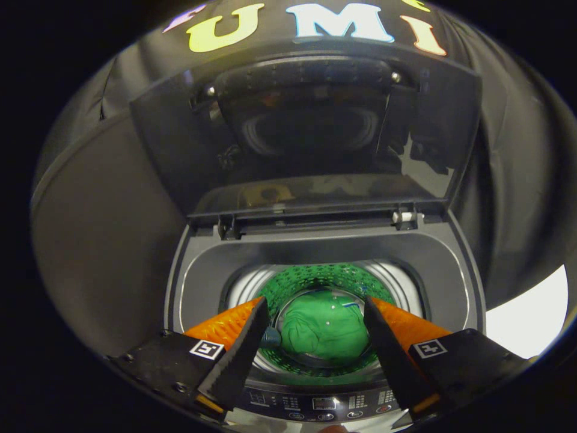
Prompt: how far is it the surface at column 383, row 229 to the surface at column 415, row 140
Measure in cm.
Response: It's about 12.1 centimetres.

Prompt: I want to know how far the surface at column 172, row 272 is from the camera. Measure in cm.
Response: Estimated at 21.8 centimetres.

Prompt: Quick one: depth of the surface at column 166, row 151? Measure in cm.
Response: I'd estimate 17.7 centimetres.

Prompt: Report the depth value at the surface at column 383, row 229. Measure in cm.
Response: Estimated at 20.8 centimetres.

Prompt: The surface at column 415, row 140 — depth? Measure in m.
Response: Estimated at 0.143 metres.

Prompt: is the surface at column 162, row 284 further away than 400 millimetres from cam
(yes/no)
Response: No

